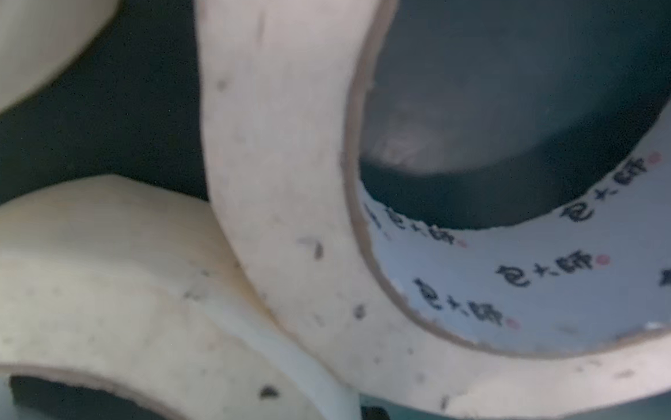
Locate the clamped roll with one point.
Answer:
[103, 308]

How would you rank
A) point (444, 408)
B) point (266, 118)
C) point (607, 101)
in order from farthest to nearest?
point (607, 101)
point (444, 408)
point (266, 118)

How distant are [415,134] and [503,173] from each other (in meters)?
0.025

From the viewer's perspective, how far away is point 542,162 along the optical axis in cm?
9.9

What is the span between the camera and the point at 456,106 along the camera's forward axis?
9.0 cm

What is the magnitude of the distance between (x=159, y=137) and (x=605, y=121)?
0.102 meters

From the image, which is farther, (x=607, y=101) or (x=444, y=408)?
(x=607, y=101)

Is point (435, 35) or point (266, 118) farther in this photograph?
point (435, 35)

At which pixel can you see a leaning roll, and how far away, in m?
(283, 160), 0.051 m

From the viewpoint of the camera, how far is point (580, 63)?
9.0 centimetres

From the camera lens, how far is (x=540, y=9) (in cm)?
8.3

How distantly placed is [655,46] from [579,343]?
0.062 m

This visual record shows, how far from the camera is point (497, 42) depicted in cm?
8.5

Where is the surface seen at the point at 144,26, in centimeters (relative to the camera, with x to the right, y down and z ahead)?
(-3.8, -3.4, 7.4)

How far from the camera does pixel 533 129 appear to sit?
0.312 feet

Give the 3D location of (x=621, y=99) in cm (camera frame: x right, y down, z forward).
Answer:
(6.3, -2.3, 9.5)

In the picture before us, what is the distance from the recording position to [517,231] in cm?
10.2

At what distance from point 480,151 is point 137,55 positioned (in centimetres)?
7.9

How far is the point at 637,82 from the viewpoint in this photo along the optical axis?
0.093 metres
